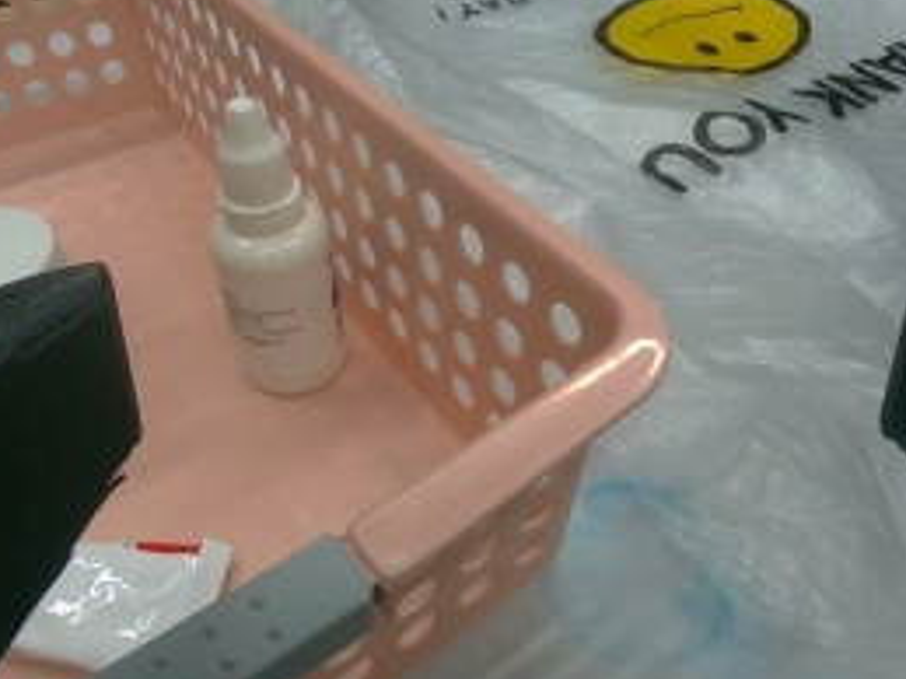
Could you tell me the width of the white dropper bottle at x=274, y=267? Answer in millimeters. roughly 27 mm
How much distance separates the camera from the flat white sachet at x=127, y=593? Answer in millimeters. Depth: 175 mm.
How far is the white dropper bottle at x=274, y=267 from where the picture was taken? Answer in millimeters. Roughly 187 mm.
